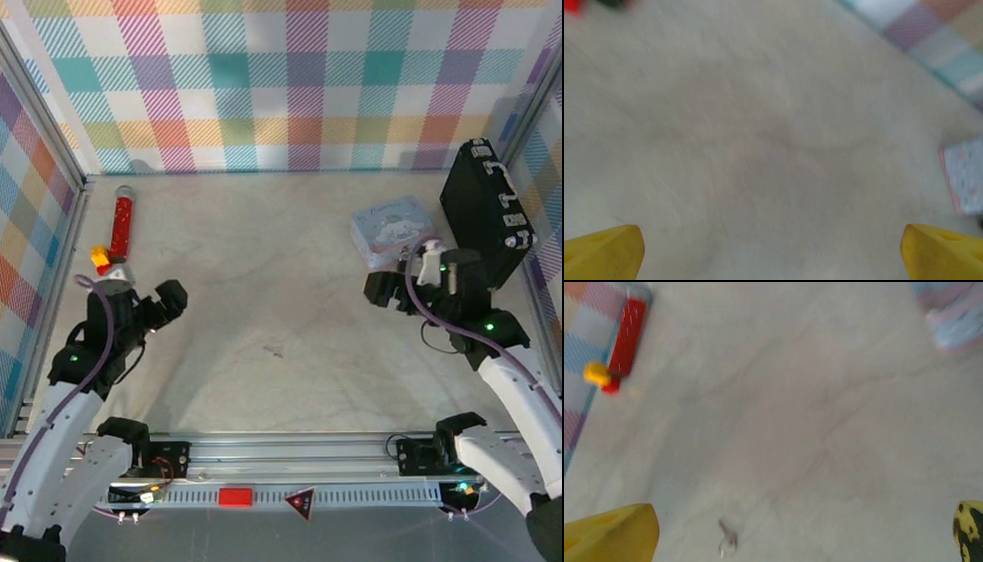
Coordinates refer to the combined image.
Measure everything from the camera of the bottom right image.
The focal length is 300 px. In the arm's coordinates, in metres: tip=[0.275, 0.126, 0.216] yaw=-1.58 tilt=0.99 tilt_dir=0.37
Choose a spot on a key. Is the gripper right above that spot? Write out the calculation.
Key: pixel (726, 540)
Spot straight below the gripper: (921, 532)
Offset right in the image ≈ -0.227 m
Offset up in the image ≈ -0.005 m
Image right, in the arm's axes = (cos(yaw), sin(yaw)) = (cos(-1.58), sin(-1.58)) = (-0.009, -1.000)
Image up, in the arm's axes = (-sin(yaw), cos(yaw)) = (1.000, -0.009)
Move = offset right · image right + offset up · image up = -0.227 · (-0.009, -1.000) + (-0.005) · (1.000, -0.009) = (-0.003, 0.227) m
New position = tip + move = (0.275, 0.126) + (-0.003, 0.227) = (0.272, 0.353) m
Distance to move = √((-0.003)² + 0.227²) = 0.227 m
Lined up (within 0.02 m)? 0.227 ≥ 0.02, so no
